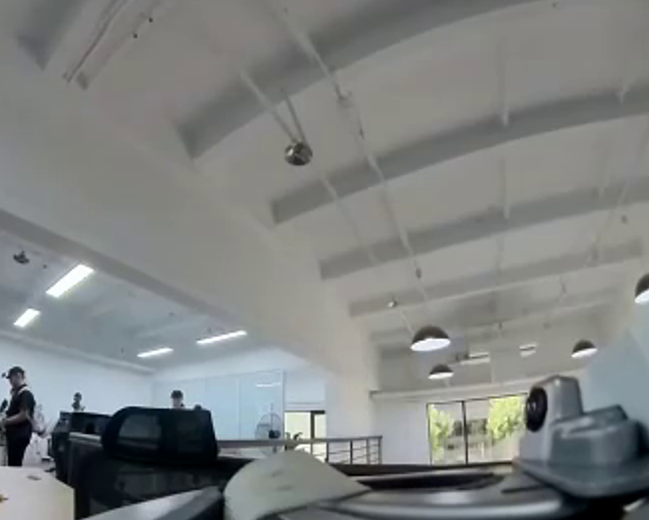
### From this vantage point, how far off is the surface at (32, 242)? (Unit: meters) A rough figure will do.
1.32 meters.

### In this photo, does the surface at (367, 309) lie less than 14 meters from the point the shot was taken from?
Yes.

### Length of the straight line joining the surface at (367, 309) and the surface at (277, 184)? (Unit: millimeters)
3153 millimeters.

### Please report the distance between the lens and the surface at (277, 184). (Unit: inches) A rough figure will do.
142 inches.

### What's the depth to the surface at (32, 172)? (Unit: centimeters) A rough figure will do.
129 centimeters.

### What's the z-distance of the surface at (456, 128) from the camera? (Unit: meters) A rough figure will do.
3.37 meters.

